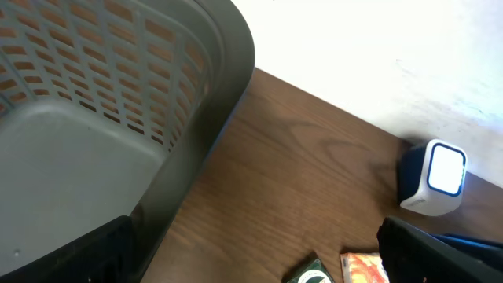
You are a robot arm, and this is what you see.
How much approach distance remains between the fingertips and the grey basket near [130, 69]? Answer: 196 millimetres
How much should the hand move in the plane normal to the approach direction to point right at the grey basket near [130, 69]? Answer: 126 millimetres left and 24 millimetres up
